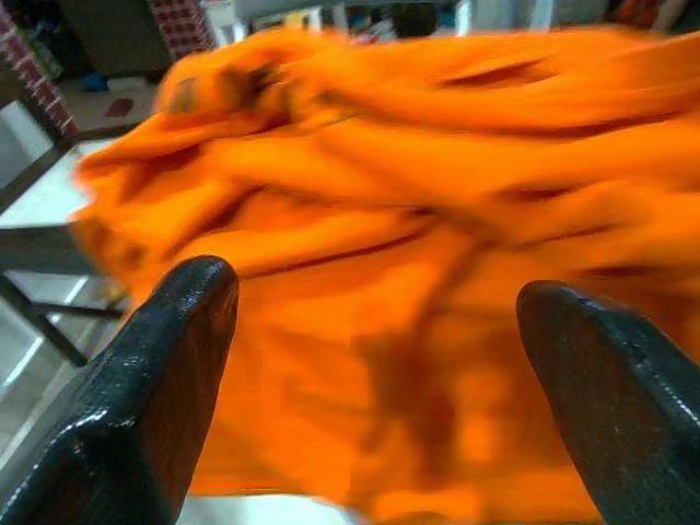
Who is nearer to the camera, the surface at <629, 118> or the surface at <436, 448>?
surface at <629, 118>
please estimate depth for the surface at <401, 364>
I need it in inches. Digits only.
6.9
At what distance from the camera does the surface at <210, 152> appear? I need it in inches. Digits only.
8.5
